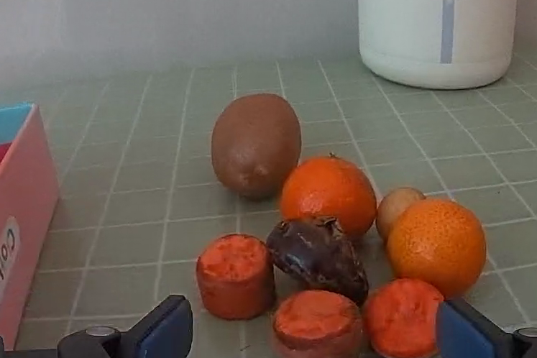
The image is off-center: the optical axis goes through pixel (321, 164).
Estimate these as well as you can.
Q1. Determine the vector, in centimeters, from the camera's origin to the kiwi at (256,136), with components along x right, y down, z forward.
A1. (-2.7, -1.9, 25.4)

